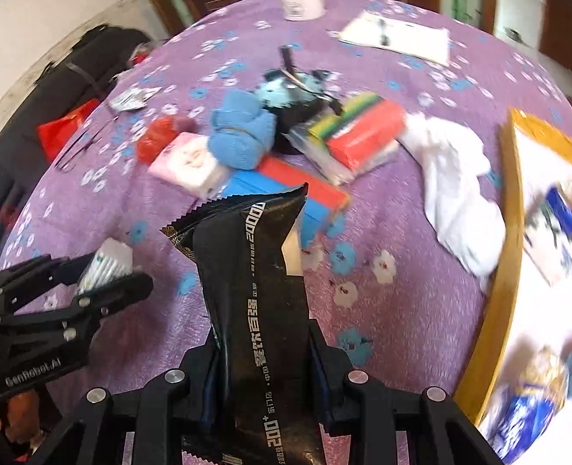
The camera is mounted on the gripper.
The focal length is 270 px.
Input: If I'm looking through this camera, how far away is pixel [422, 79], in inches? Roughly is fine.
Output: Maybe 10 in.
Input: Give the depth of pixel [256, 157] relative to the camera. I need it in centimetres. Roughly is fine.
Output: Its depth is about 18 cm.
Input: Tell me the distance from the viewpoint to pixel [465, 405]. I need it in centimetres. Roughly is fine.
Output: 9 cm, roughly.
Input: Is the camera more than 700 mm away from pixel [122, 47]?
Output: Yes.
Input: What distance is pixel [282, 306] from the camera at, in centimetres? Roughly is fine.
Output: Roughly 9 cm.
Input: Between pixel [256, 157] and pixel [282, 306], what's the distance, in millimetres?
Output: Roughly 122 mm.
